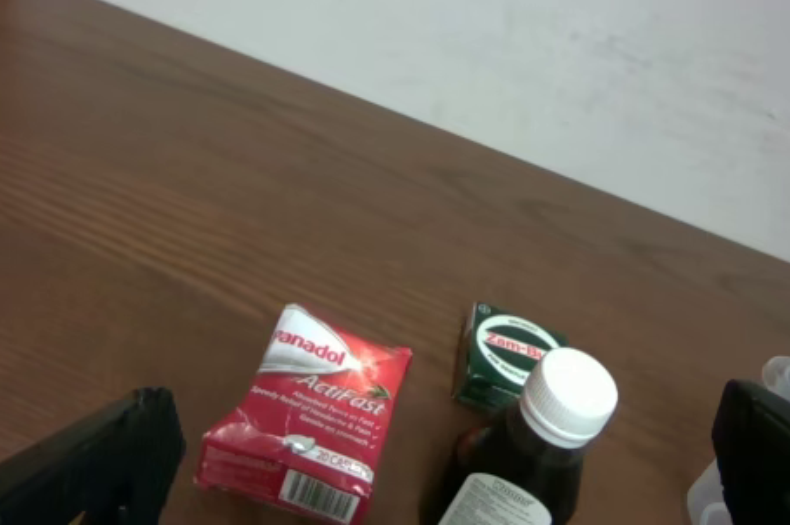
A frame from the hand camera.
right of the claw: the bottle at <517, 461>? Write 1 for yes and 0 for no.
1
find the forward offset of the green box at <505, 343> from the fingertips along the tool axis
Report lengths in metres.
0.195 m
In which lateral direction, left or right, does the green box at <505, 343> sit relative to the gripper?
right
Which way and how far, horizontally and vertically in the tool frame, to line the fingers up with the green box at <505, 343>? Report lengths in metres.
0.042 m right / 0.143 m down
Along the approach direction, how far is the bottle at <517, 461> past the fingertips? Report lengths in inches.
2.9 in
